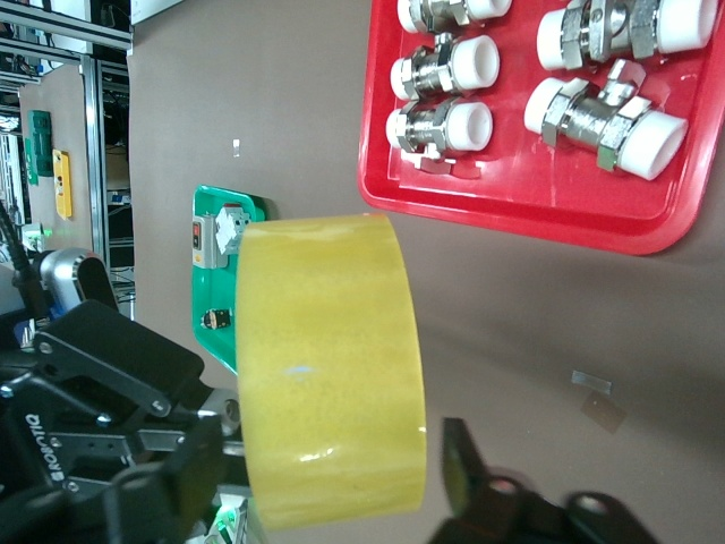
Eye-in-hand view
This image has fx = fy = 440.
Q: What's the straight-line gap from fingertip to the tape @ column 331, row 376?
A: 5.0 cm.
